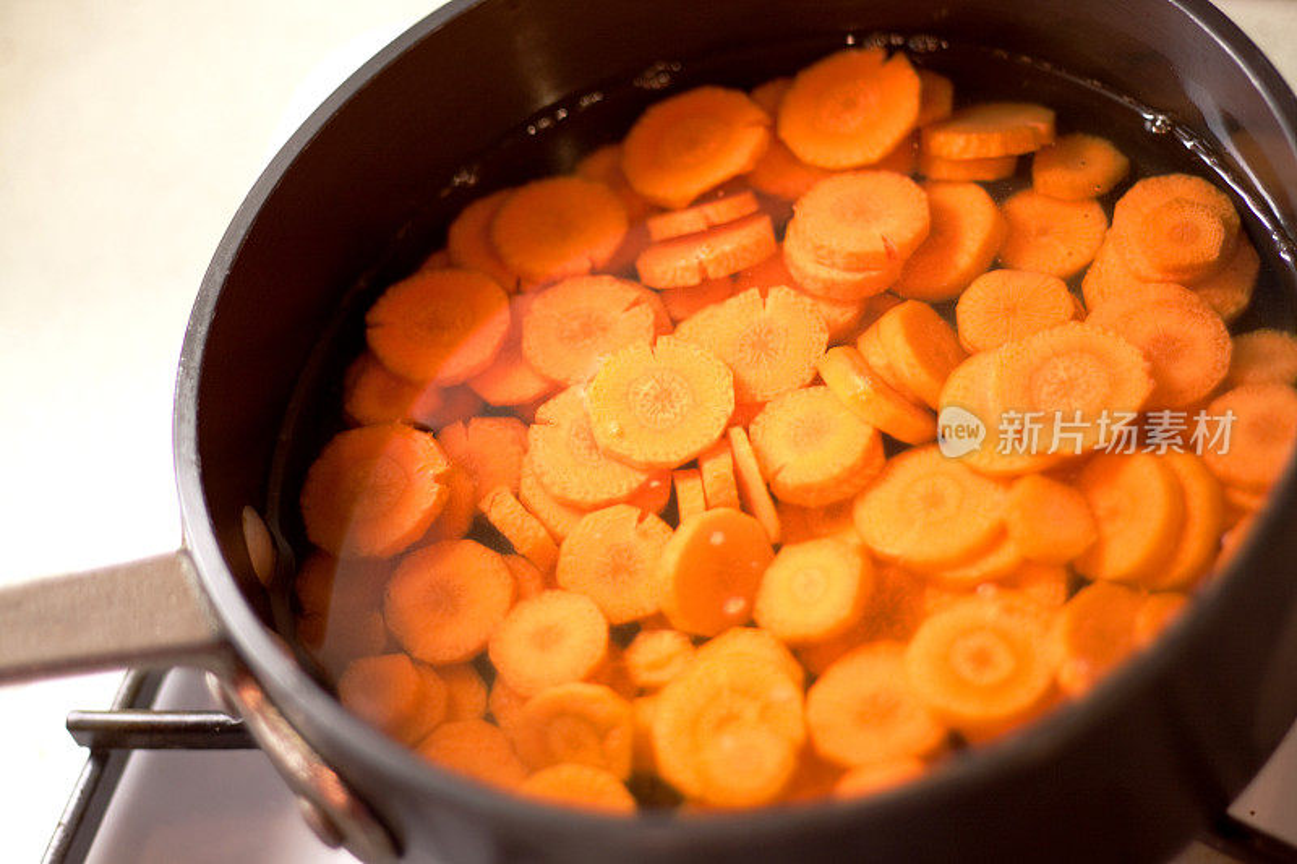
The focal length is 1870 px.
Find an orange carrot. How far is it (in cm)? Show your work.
Location: (373, 490)
Opposite edges: (307, 530), (441, 451)
Span in the image = √((441 − 307)² + (530 − 451)²) = 156 px
Physical span ≈ 2.9 cm
Depth = focal length × physical span ÷ span in the image = 1870 × 2.9 ÷ 156 = 34.8 cm
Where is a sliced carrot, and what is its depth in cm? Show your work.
Location: (660, 402)
Opposite edges: (590, 423), (733, 381)
Span in the image = √((733 − 590)² + (423 − 381)²) = 149 px
Physical span ≈ 2.7 cm
Depth = focal length × physical span ÷ span in the image = 1870 × 2.7 ÷ 149 = 33.9 cm
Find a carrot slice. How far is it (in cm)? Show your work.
Location: (761, 341)
Opposite edges: (678, 328), (822, 350)
Span in the image = √((822 − 678)² + (350 − 328)²) = 146 px
Physical span ≈ 2.7 cm
Depth = focal length × physical span ÷ span in the image = 1870 × 2.7 ÷ 146 = 34.6 cm
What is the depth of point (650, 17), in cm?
39.0
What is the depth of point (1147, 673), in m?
0.26
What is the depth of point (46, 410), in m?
0.46
